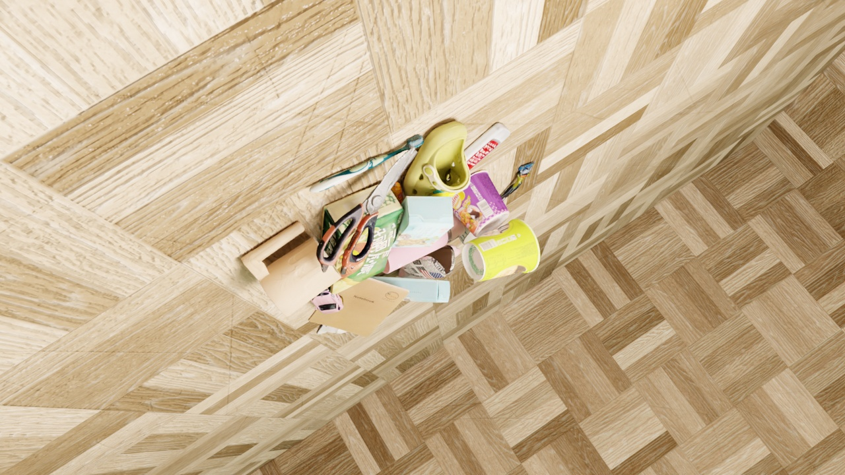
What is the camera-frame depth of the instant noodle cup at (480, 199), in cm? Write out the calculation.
Edges: (471, 174), (500, 226)
Actual size across the line of sight: about 11.8 cm
Size in the image = sqrt((500 - 471)^2 + (226 - 174)^2) = 60 px
Focal length: about 610 px
Distance = focal length * actual size / size in the image = 610 * 11.8 / 60 = 120.0 cm
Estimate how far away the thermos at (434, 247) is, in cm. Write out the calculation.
Edges: (383, 271), (464, 227)
Actual size across the line of sight: about 18.7 cm
Size in the image = sqrt((464 - 383)^2 + (271 - 227)^2) = 92 px
Distance = focal length * actual size / size in the image = 610 * 18.7 / 92 = 124.0 cm
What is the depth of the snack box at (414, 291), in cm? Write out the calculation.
Edges: (373, 278), (449, 282)
Actual size across the line of sight: about 17.0 cm
Size in the image = sqrt((449 - 373)^2 + (282 - 278)^2) = 76 px
Distance = focal length * actual size / size in the image = 610 * 17.0 / 76 = 136.4 cm
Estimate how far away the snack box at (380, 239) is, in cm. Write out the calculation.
Edges: (362, 189), (362, 281)
Actual size across the line of sight: about 15.5 cm
Size in the image = 281 - 189 = 92 px
Distance = focal length * actual size / size in the image = 610 * 15.5 / 92 = 102.8 cm
